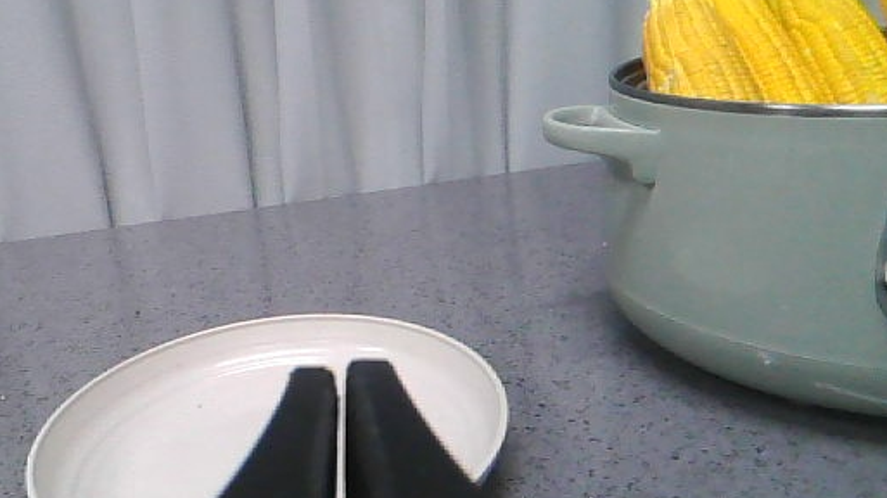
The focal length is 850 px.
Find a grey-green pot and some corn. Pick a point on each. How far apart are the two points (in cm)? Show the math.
Grey-green pot: pixel (758, 234), depth ≈ 34.5 cm
Corn: pixel (818, 9), depth ≈ 46.9 cm
Difference in the image plane ≈ 15.1 cm
Depth difference = 46.9 − 34.5 = 12.4 cm
Distance = √(difference in the image plane² + depth difference²) = √(15.1² + 12.4²) = 19.5 cm
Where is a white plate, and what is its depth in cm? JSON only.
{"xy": [142, 448], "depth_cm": 38.4}
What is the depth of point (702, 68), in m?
0.42
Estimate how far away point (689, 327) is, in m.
0.38
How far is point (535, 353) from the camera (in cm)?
45.3
